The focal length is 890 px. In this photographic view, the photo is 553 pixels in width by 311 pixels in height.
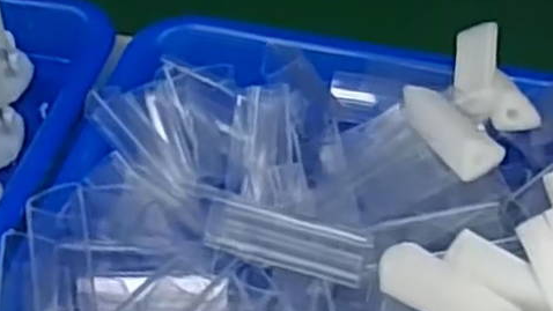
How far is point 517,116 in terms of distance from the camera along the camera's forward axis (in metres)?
0.35

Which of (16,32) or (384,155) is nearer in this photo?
(384,155)

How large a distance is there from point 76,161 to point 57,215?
0.03 meters

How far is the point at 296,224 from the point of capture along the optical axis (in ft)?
1.06

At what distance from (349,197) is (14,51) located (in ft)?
0.59

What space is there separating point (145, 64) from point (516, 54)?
142.2cm

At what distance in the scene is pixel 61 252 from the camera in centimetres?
32.3

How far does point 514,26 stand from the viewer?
174.1cm

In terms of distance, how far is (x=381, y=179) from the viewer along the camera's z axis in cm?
34.2

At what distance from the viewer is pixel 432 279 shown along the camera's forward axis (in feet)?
0.92

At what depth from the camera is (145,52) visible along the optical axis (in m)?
0.41

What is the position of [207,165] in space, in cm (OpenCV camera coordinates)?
(-2.9, 0.4, 37.3)

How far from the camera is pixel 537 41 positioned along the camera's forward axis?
1726 mm

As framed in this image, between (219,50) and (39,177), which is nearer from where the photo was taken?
(39,177)

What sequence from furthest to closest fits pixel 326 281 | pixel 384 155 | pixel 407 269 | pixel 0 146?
pixel 0 146, pixel 384 155, pixel 326 281, pixel 407 269

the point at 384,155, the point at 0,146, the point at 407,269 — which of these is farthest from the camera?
the point at 0,146

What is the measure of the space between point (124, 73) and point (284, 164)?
0.288 ft

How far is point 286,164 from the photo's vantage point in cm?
36.3

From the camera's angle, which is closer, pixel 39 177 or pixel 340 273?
pixel 340 273

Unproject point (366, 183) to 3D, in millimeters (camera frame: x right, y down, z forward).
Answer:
(34, 11, 341)

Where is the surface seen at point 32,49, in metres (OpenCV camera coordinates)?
(-0.119, -0.052, 0.432)

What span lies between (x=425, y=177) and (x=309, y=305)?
72 mm

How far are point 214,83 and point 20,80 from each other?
9.8 centimetres
